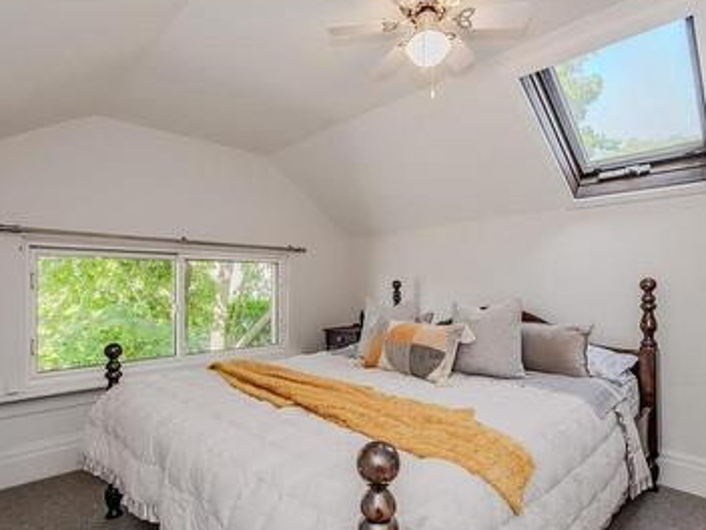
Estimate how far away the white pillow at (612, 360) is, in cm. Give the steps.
Endpoints: (586, 353), (636, 364)
Actual size ≈ 28.8 cm
Size in pixels = √((636 - 586)² + (364 - 353)²) = 51 px
Focal length ≈ 450 px
Depth = focal length · actual size / size in pixels = 450 · 28.8 / 51 = 254.1 cm
